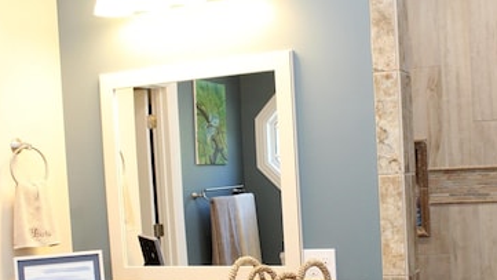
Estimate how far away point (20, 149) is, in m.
2.79
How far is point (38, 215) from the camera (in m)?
2.75
